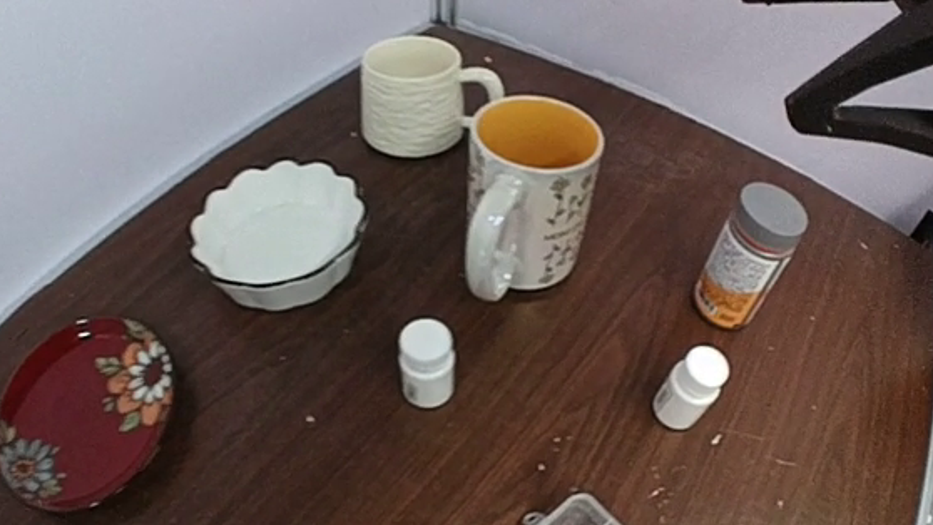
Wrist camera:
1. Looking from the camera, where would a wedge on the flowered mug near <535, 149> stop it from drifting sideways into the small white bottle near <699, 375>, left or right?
right
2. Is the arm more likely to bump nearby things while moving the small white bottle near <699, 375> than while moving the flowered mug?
no
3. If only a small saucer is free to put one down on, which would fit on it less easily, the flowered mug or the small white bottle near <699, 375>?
the flowered mug
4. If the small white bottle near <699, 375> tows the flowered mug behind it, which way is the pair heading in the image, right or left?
right
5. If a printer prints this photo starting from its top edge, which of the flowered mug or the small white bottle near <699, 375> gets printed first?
the flowered mug
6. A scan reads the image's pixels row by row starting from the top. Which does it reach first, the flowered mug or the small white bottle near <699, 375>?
the flowered mug
